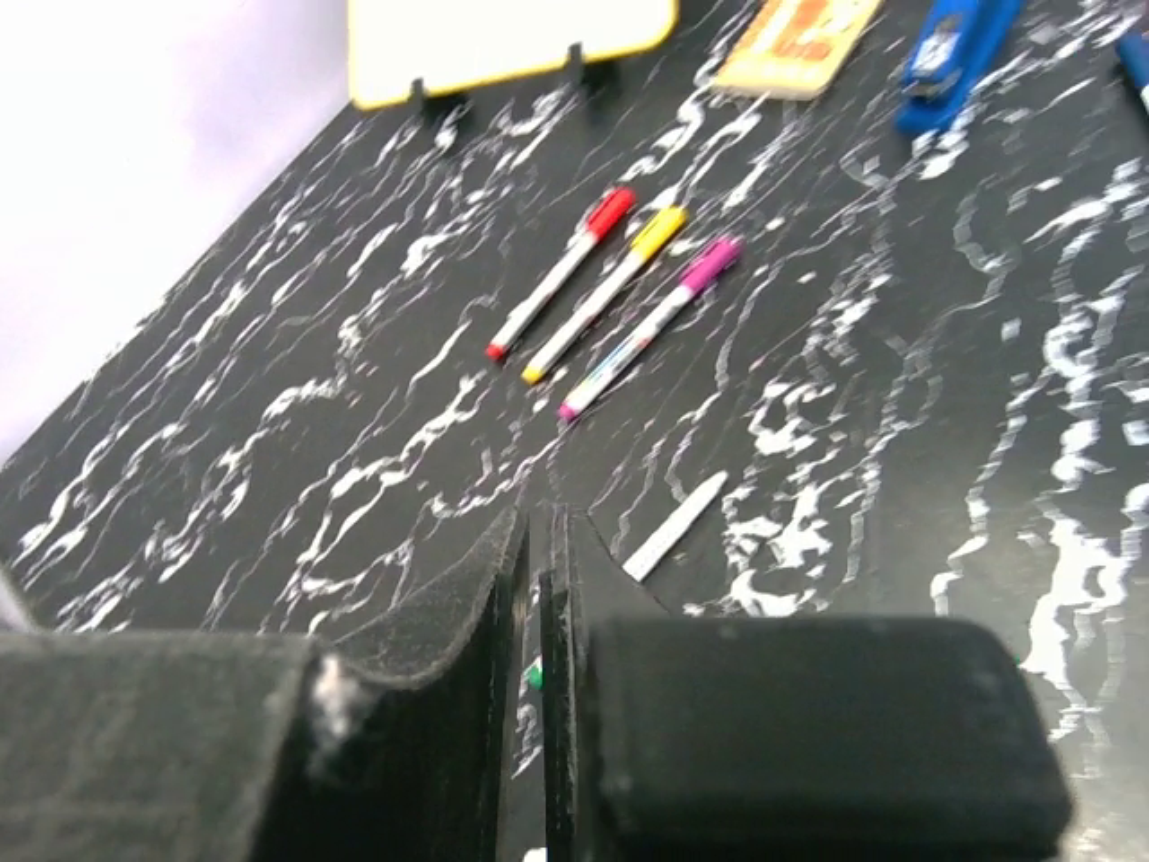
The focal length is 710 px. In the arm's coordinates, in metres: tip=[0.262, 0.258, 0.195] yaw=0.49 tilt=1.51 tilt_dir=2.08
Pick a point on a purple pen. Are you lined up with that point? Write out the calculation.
Purple pen: pixel (704, 270)
Going straight down, the gripper lands at: (719, 717)
Gap right in the image ≈ 0.028 m, after correcting for the viewing angle (in raw pixels, the point is left of the landing spot)
Gap up in the image ≈ 0.235 m
Image right, in the arm's axes = (cos(yaw), sin(yaw)) = (cos(0.49), sin(0.49)) = (0.882, 0.471)
Image up, in the arm's axes = (-sin(yaw), cos(yaw)) = (-0.471, 0.882)
Move = gap right × image right + gap up × image up = 0.028 × (0.882, 0.471) + 0.235 × (-0.471, 0.882) = (-0.086, 0.220) m
New position = tip + move = (0.262, 0.258) + (-0.086, 0.220) = (0.176, 0.478) m
Distance to move = √((-0.086)² + 0.220²) = 0.236 m
Lined up (within 0.02 m)? 0.236 ≥ 0.02, so no
